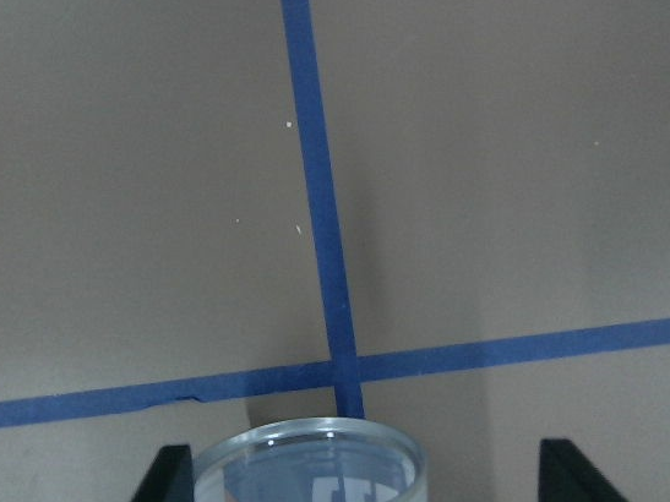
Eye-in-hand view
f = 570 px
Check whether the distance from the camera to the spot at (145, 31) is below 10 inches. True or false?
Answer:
True
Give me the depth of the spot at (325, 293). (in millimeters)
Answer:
Roughly 214 millimeters
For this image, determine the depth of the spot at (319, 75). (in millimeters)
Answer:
Roughly 210 millimeters
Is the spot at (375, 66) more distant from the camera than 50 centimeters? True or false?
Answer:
False
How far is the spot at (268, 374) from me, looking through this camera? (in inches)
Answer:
Roughly 8.4 inches
